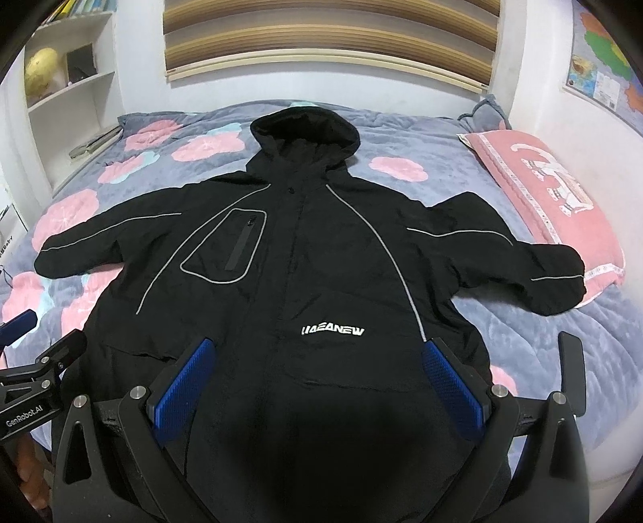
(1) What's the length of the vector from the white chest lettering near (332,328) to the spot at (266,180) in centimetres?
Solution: 34.9 cm
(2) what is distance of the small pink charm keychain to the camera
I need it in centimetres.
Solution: Can't see any small pink charm keychain
